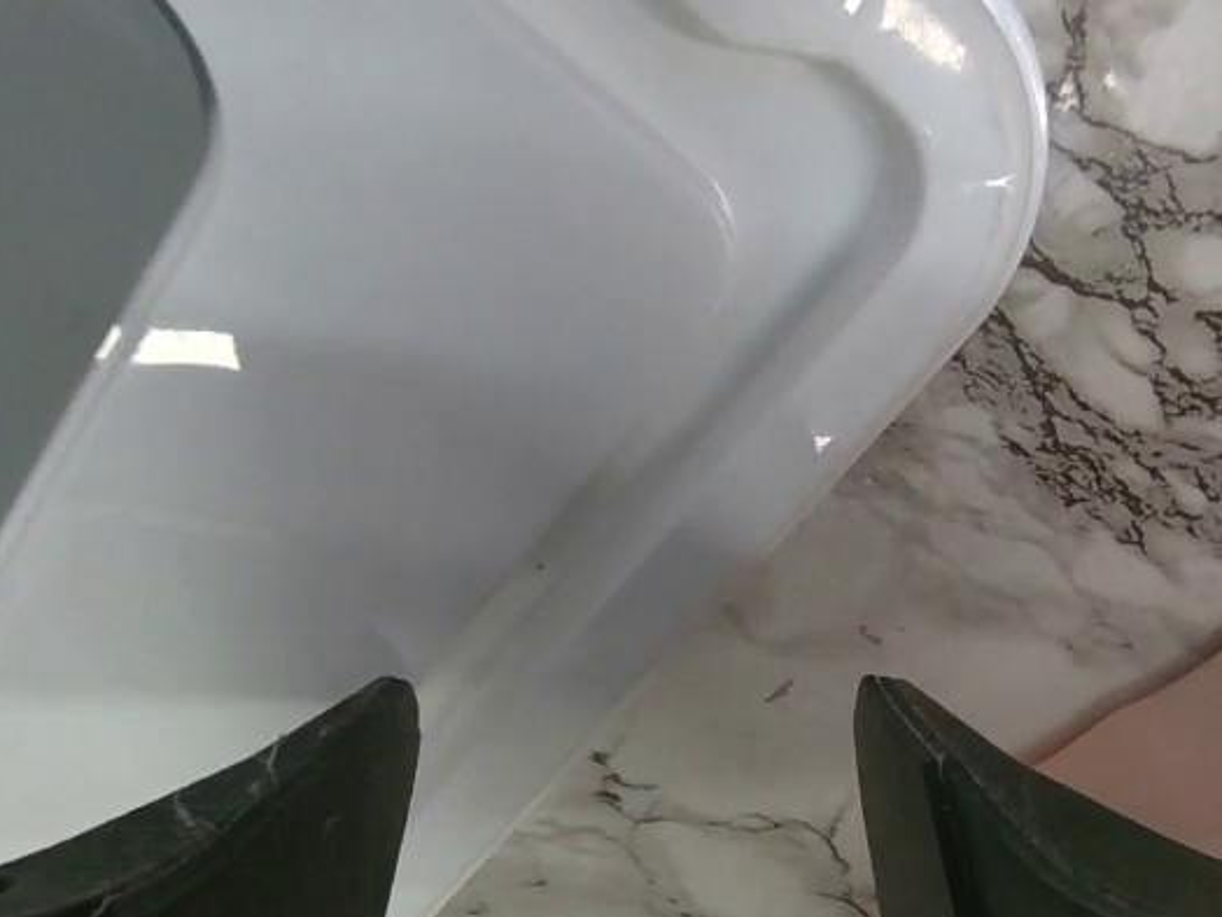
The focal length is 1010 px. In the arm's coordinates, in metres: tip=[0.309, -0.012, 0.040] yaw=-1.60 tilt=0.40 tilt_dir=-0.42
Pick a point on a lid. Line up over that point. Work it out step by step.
Lid: at (395, 351)
Spot straight below the gripper: (623, 617)
Error right in the image ≈ -0.031 m
Error up in the image ≈ 0.046 m
Image right, in the arm's axes = (cos(yaw), sin(yaw)) = (cos(-1.60), sin(-1.60)) = (-0.029, -1.000)
Image up, in the arm's axes = (-sin(yaw), cos(yaw)) = (1.000, -0.029)
Move = error right × image right + error up × image up = -0.031 × (-0.029, -1.000) + 0.046 × (1.000, -0.029) = (0.047, 0.030) m
Target = tip + move = (0.309, -0.012) + (0.047, 0.030) = (0.356, 0.018) m
Distance to move = √(0.047² + 0.030²) = 0.056 m
Already lined up (within 0.02 m)? 0.056 ≥ 0.02, so no
